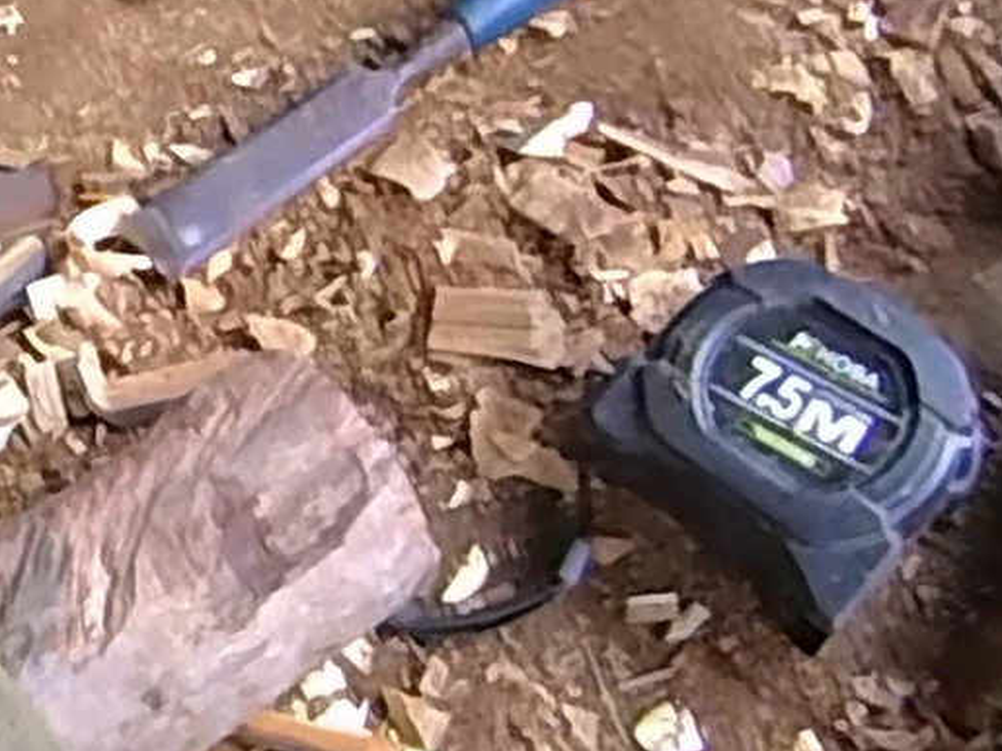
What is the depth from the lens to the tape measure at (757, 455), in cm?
38.3
